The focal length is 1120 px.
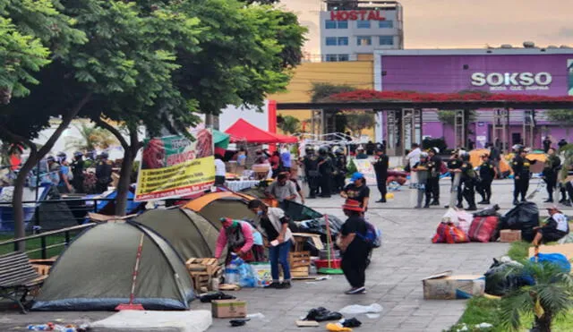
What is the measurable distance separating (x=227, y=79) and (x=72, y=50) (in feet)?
14.7

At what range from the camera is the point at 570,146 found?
20.1 metres

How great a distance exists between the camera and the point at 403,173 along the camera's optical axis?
3966 cm

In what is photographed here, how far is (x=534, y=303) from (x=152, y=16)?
10.9 meters

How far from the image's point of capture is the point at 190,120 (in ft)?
67.8

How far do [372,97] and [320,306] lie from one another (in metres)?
46.1

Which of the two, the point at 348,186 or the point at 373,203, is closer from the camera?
the point at 348,186

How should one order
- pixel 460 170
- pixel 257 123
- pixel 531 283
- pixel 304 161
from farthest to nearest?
1. pixel 257 123
2. pixel 304 161
3. pixel 460 170
4. pixel 531 283

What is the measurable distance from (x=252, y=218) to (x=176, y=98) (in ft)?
8.33

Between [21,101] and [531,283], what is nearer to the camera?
[531,283]

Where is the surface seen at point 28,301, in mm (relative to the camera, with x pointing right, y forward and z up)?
(-3338, 14531, -1747)

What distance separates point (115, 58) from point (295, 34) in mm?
15159

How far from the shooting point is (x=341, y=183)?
36.6 meters

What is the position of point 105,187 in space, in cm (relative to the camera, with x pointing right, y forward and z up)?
(-497, 3083, -59)

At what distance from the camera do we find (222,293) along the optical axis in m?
15.0

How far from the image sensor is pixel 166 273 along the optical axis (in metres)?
14.5

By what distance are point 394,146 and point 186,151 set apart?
48463 mm

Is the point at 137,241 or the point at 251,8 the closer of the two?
the point at 137,241

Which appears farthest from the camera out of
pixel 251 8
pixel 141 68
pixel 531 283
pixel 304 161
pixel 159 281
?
pixel 304 161

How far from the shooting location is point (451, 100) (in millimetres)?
59969

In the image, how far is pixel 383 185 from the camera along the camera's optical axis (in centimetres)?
3158

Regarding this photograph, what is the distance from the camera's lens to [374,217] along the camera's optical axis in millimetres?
28078

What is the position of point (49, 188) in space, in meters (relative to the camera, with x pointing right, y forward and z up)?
(-5.53, 26.23, -0.52)
